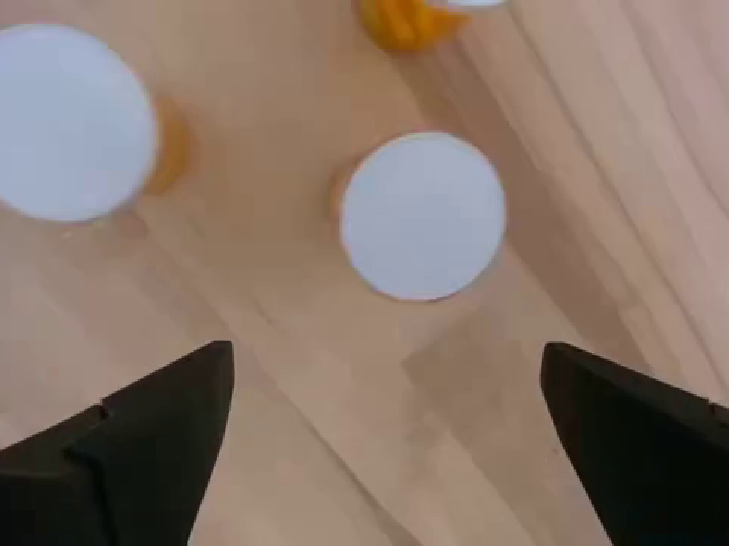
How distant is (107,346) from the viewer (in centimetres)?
20.2

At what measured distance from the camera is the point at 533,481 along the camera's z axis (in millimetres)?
256

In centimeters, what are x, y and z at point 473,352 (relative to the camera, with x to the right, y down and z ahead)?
(5.1, 3.8, 23.5)

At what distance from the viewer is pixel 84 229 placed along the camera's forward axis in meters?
0.190

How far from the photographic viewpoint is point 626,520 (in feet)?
0.267

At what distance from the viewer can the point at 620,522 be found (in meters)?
0.083

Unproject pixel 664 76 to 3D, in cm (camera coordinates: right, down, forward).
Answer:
(13.3, -8.7, 22.0)

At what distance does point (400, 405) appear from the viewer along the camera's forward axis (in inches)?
9.18

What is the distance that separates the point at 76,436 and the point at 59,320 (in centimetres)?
16.1

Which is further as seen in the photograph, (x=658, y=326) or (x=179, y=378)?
(x=658, y=326)

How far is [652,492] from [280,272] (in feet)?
0.525

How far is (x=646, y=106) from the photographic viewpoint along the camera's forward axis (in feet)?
0.730

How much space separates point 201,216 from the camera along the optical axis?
0.651 ft

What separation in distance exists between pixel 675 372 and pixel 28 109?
0.298 meters

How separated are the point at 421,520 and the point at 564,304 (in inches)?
5.13

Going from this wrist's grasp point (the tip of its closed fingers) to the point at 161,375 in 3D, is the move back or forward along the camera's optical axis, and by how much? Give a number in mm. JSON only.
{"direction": "back", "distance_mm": 26}

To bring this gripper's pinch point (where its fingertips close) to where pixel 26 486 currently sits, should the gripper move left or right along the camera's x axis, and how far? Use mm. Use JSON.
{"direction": "left", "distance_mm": 39}

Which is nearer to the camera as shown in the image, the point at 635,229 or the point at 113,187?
the point at 113,187

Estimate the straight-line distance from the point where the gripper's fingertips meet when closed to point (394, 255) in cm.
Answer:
3.6

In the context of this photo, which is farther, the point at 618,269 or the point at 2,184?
the point at 618,269

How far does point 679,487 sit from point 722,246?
22.6 cm

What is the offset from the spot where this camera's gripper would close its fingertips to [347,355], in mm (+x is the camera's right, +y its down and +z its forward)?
(-15, 19, 113)

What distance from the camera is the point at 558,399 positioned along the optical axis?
0.101 meters

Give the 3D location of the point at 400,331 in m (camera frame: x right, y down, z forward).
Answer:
(0.016, 0.027, 0.225)

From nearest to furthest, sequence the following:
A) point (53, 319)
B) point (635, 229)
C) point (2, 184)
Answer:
1. point (2, 184)
2. point (53, 319)
3. point (635, 229)

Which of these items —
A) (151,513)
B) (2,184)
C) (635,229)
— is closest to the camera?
(151,513)

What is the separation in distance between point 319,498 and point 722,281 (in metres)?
0.229
